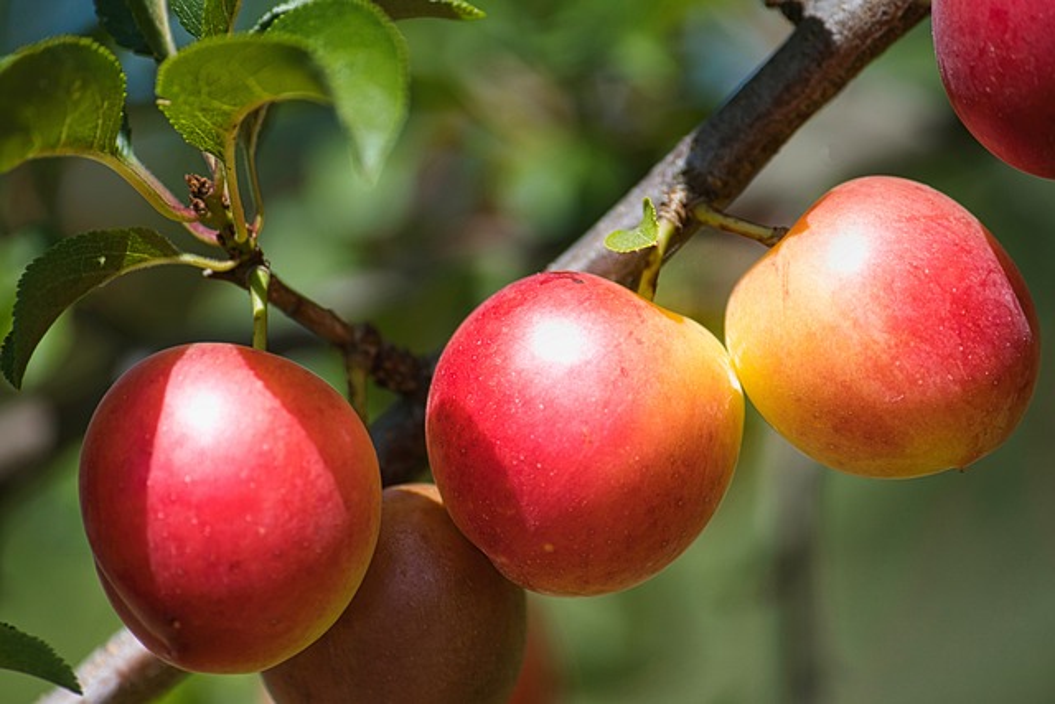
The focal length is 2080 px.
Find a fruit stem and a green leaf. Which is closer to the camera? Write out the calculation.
Fruit stem: pixel (737, 225), depth ≈ 25.0 cm
Green leaf: pixel (233, 84), depth ≈ 21.4 cm
Depths: 21.4 < 25.0
Answer: green leaf
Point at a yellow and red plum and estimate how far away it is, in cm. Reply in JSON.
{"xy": [228, 505], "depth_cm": 21.4}
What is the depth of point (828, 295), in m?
0.231
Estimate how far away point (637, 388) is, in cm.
22.5
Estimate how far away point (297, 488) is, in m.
0.217
